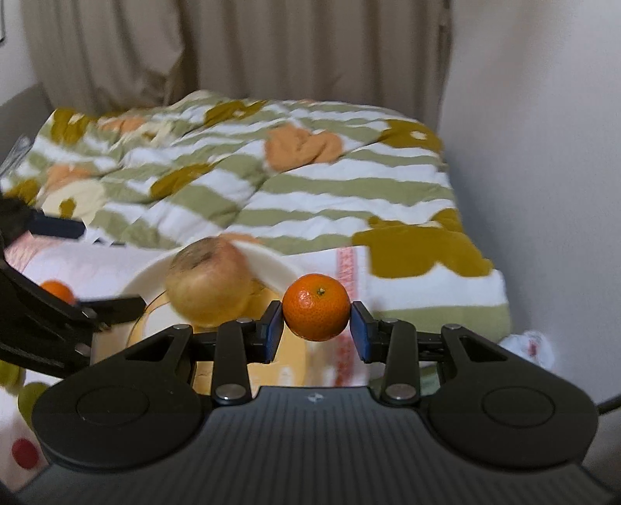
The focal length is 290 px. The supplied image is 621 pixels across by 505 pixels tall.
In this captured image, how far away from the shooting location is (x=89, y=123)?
2.669ft

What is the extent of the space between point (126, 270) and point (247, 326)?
0.258 metres

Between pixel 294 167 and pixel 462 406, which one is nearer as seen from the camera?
pixel 462 406

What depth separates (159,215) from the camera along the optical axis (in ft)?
1.792

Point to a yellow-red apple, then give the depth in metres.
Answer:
[209,281], 0.192 metres

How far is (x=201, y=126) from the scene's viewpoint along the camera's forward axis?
951 millimetres

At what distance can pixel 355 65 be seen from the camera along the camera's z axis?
1081mm

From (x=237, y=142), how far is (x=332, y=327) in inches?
31.27

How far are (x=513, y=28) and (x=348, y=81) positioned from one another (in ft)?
2.610

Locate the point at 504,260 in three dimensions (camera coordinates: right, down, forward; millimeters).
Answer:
(494, 53, 638)

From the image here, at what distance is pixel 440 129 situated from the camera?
1.059 metres

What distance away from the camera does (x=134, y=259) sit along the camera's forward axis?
299 mm

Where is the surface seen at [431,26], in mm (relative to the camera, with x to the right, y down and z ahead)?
(460, -835, 842)

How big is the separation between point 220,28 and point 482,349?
4.455 feet

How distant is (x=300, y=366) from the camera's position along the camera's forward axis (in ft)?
0.665

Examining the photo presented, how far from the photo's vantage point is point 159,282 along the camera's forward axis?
0.799 feet

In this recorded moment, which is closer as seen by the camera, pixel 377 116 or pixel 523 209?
pixel 523 209

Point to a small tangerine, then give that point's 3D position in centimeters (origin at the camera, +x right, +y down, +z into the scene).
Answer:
(316, 306), at (0.1, 3.0, 12.9)

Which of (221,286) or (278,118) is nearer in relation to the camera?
(221,286)
